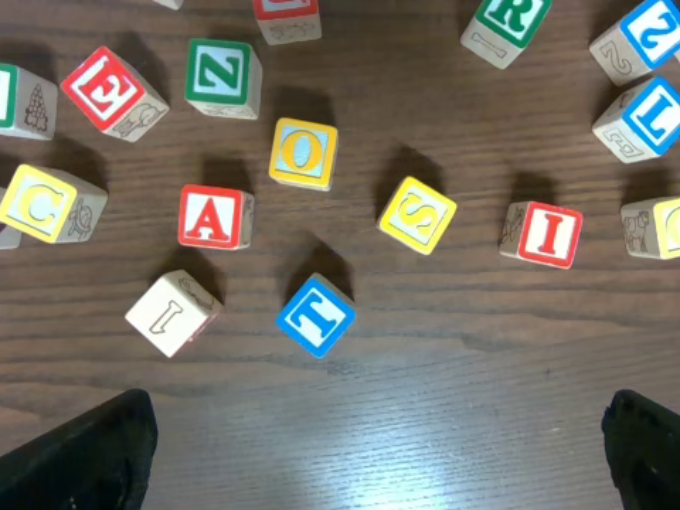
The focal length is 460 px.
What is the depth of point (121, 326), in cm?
25.2
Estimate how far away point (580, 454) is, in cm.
27.3
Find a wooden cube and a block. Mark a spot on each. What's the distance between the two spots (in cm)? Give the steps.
Wooden cube: at (176, 309), depth: about 22.3 cm
Block: at (2, 101), depth: about 21.2 cm
Offset across the image: about 12.5 cm
Depth offset = 22.3 - 21.2 = 1.1 cm
Distance = sqrt(offset across the image^2 + depth offset^2) = sqrt(12.5^2 + 1.1^2) = 12.5 cm
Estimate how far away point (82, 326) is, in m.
0.250
